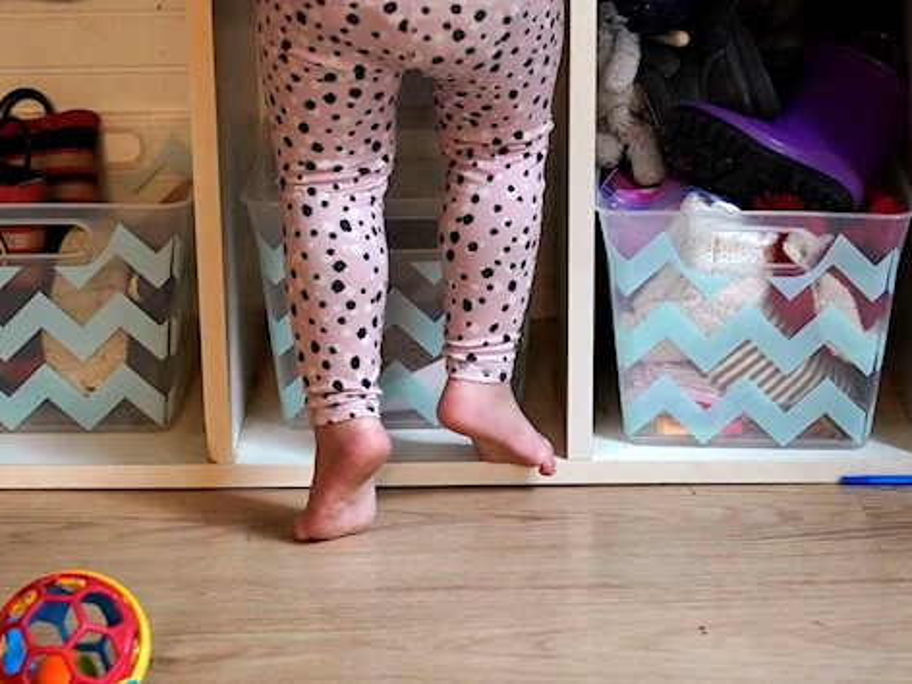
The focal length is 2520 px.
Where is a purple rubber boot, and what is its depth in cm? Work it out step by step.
Pixel: (798, 138)
Opposite edges: (675, 169), (907, 107)
Apparent size = √((907 − 675)² + (169 − 107)²) = 240 px
Real size ≈ 21.3 cm
Distance from the camera = focal length × real size ÷ apparent size = 2520 × 21.3 ÷ 240 = 223.7 cm
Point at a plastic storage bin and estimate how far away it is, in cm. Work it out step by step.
Pixel: (752, 319)
Opposite edges: (617, 335), (887, 308)
Apparent size = √((887 − 617)² + (335 − 308)²) = 271 px
Real size ≈ 24.2 cm
Distance from the camera = focal length × real size ÷ apparent size = 2520 × 24.2 ÷ 271 = 225.0 cm
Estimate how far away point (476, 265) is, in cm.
214.5
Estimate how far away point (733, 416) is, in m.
2.279
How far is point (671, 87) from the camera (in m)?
2.264
